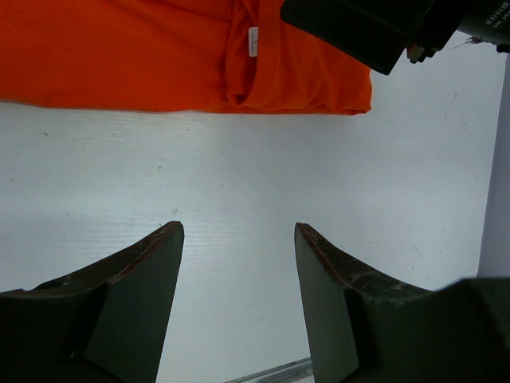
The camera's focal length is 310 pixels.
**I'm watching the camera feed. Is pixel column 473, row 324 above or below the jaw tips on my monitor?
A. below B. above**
A.

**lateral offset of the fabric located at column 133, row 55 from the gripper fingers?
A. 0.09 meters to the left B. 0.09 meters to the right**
A.

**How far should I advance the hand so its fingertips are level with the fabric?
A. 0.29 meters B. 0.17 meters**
B.

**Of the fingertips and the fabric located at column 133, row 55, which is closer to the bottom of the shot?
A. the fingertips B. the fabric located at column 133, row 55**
A.

